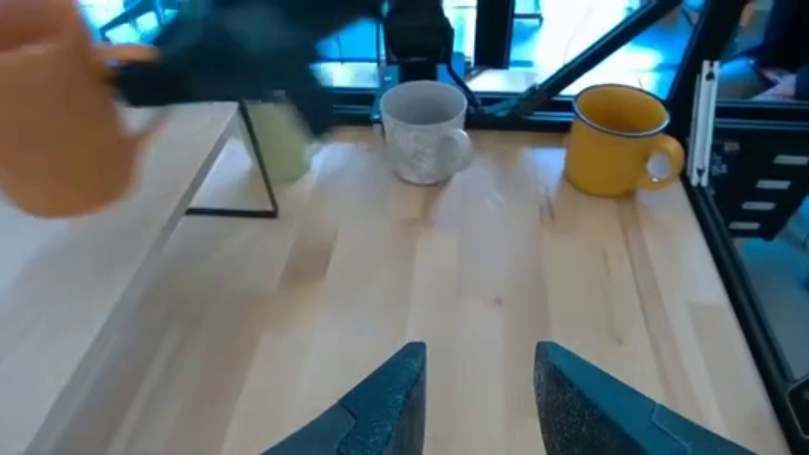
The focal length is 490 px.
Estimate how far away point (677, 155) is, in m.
0.553
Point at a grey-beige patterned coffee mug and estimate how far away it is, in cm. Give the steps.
Location: (424, 104)
Edges: (420, 82), (433, 183)
Span in pixels = √((433 - 420)² + (183 - 82)²) = 102 px
Actual span ≈ 12.5 cm
Depth = focal length × actual span / span in pixels = 490 × 12.5 / 102 = 60.0 cm
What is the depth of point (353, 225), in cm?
58.2
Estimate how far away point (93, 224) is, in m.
0.367
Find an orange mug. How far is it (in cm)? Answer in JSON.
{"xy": [36, 126], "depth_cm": 23.9}
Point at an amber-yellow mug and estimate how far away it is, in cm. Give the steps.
Location: (625, 158)
Edges: (624, 86), (624, 194)
Span in pixels = 194 - 86 = 108 px
Actual span ≈ 13.2 cm
Depth = focal length × actual span / span in pixels = 490 × 13.2 / 108 = 59.9 cm
